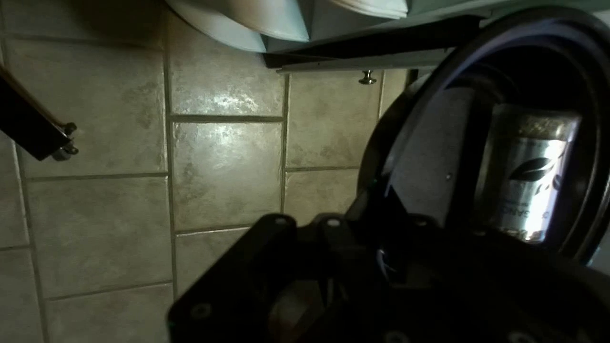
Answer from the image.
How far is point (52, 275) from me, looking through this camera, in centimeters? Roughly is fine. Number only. 85
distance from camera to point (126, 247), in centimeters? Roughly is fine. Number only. 90
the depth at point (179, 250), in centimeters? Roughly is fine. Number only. 95
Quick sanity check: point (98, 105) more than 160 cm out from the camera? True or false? False
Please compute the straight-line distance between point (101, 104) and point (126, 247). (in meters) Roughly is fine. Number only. 0.36
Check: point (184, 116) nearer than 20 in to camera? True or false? False
